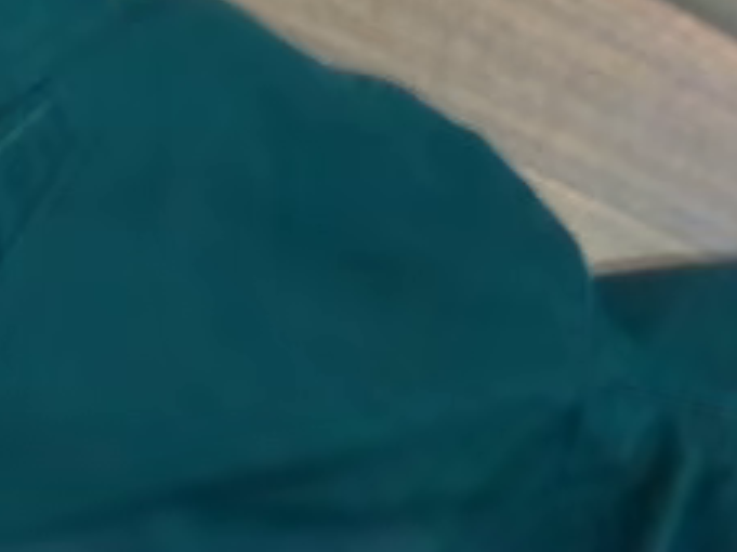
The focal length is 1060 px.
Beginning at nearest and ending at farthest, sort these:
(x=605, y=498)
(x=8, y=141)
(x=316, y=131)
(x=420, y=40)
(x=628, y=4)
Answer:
1. (x=8, y=141)
2. (x=316, y=131)
3. (x=605, y=498)
4. (x=420, y=40)
5. (x=628, y=4)

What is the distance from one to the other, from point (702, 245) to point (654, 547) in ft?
0.512

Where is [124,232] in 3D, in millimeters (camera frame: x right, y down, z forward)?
(-55, -10, 234)

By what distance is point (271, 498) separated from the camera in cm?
25.9

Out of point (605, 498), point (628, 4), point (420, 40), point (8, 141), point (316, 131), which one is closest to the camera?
point (8, 141)

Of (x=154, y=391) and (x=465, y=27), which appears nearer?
(x=154, y=391)

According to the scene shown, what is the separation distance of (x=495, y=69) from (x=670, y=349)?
0.115 meters

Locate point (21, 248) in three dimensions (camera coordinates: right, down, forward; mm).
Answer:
(-74, -6, 216)

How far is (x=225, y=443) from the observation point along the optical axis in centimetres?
24.2

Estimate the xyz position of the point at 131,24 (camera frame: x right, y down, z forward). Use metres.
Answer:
(-0.057, -0.060, 0.250)

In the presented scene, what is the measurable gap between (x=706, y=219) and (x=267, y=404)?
248 millimetres

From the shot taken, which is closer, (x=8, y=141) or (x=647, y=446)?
(x=8, y=141)

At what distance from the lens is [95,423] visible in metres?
0.224

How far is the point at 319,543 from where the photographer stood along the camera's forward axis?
288 millimetres

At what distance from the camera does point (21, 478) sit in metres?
0.221

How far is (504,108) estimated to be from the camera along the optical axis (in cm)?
40.1

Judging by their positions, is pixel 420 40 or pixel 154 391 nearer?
pixel 154 391

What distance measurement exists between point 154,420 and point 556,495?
5.43 inches

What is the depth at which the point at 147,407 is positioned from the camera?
23.1 centimetres

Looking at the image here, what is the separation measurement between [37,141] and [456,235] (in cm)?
11.5

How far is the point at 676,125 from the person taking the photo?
1.460ft

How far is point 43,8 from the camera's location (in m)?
0.237
